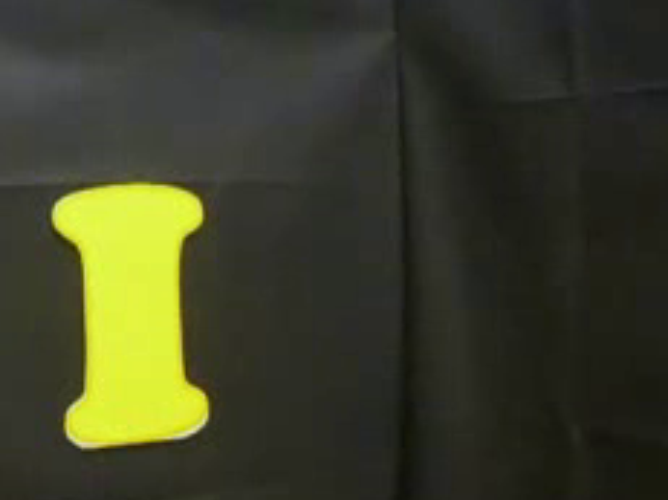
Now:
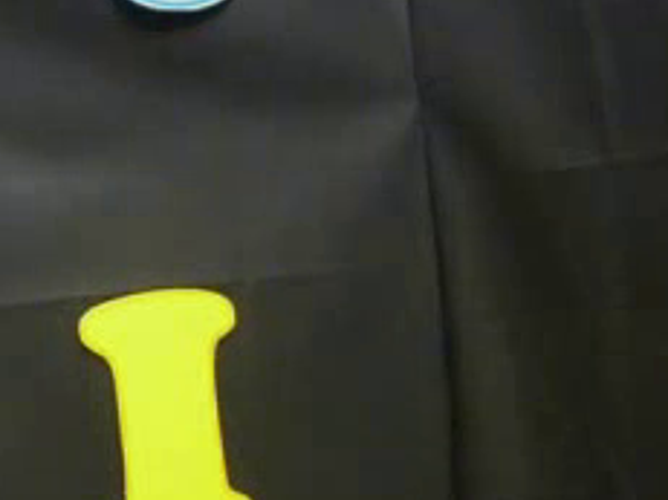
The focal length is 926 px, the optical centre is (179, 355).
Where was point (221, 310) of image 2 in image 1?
[189, 208]
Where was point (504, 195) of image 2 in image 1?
[472, 122]
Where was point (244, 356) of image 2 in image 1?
[208, 255]
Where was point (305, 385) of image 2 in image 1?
[265, 288]
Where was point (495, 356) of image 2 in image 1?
[451, 277]
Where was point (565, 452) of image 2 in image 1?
[511, 371]
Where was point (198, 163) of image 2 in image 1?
[179, 72]
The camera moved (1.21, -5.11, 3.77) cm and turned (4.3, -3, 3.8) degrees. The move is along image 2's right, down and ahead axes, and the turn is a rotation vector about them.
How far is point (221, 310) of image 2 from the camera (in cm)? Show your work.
Match in image 1: (189, 208)
Lens distortion: too large to triangulate
Depth ≈ 103.5 cm
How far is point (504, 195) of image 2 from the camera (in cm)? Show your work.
Match in image 1: (472, 122)
Lens distortion: too large to triangulate
Depth ≈ 97.7 cm
